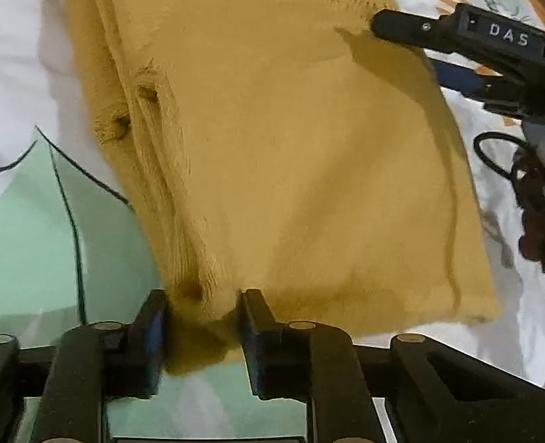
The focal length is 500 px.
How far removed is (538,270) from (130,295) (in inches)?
11.33

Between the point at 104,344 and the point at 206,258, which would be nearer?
the point at 104,344

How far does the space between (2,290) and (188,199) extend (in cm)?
5.9

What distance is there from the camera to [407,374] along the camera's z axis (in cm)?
8.6

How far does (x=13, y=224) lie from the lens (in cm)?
12.9

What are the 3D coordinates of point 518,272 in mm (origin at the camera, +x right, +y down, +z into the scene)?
(160, 35, 294)

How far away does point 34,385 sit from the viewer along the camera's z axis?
3.38 inches

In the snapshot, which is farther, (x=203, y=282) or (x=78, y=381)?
(x=203, y=282)

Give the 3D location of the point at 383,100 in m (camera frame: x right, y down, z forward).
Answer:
(0.052, -0.055, 0.219)

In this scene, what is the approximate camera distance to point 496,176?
0.34 meters

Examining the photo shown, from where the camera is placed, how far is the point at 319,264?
0.17 meters

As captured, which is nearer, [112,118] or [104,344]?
[104,344]

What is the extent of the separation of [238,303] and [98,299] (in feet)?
0.13

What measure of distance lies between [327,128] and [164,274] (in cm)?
9.1

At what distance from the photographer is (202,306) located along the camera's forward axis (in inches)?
5.32

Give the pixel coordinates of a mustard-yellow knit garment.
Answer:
(279, 120)

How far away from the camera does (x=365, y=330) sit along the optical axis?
17.3cm

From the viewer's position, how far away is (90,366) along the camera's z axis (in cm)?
8.2
